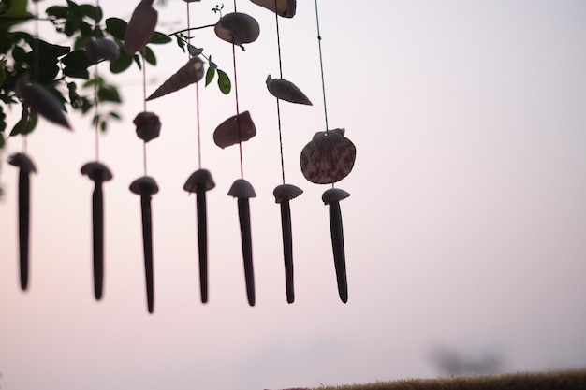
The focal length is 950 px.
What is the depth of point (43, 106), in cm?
85.2
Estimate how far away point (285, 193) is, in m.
1.009
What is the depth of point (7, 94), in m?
1.295
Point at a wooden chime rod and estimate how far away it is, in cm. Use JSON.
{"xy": [98, 238], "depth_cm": 88.5}
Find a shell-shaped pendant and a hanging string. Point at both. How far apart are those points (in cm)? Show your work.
Shell-shaped pendant: at (181, 79), depth ~ 100.2 cm
Hanging string: at (144, 108), depth ~ 100.9 cm
Gap across the image ~ 5.0 cm
Depth gap = 100.9 - 100.2 = 0.7 cm
Distance = sqrt(gap across the image**2 + depth gap**2) = sqrt(5.0**2 + 0.7**2) = 5.0 cm
